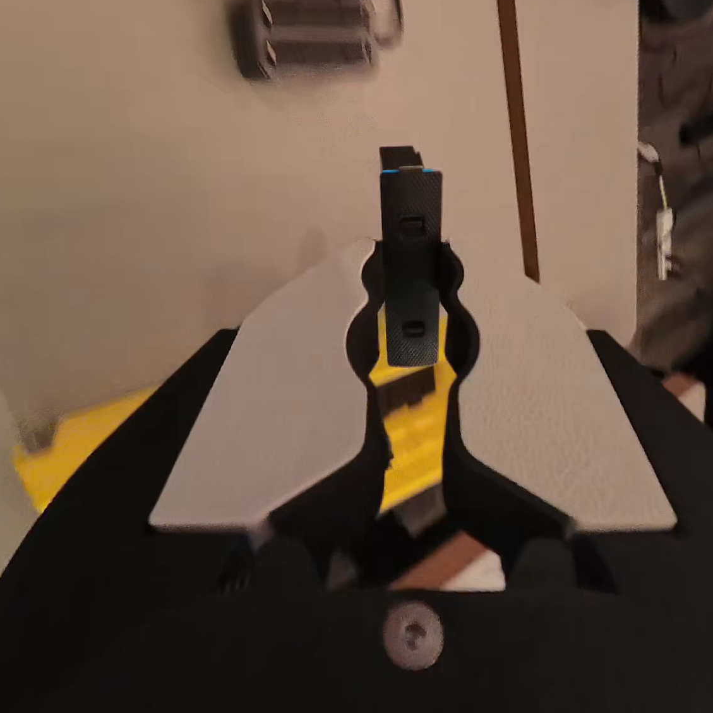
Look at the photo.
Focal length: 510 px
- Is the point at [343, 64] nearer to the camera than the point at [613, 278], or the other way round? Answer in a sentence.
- Between the point at [613, 278] and the point at [343, 64], the lens is nearest to the point at [343, 64].
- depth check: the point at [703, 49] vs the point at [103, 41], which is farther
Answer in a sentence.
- Between the point at [703, 49] and the point at [103, 41], the object deeper in the scene is the point at [703, 49].
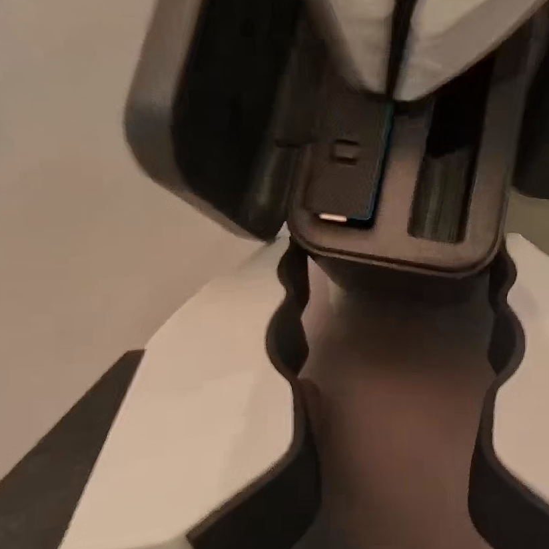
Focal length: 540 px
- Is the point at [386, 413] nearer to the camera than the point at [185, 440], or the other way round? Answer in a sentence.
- Between the point at [185, 440] and the point at [386, 413], the lens is nearest to the point at [185, 440].
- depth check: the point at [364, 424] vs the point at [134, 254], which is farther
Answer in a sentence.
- Between the point at [364, 424] and the point at [134, 254], the object deeper in the scene is the point at [134, 254].
